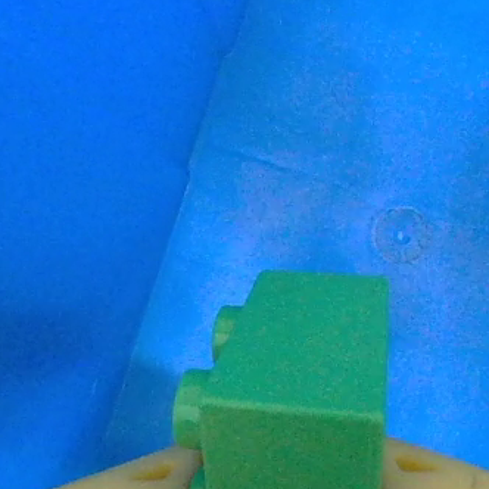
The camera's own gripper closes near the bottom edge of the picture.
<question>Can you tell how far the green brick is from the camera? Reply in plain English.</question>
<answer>The green brick appears at a camera distance of 6.0 centimeters.</answer>
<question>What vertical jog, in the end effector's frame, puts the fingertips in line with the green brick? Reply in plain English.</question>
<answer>Relative to where the jaws point in the wrist view, the green brick is 3.0 centimeters up.</answer>
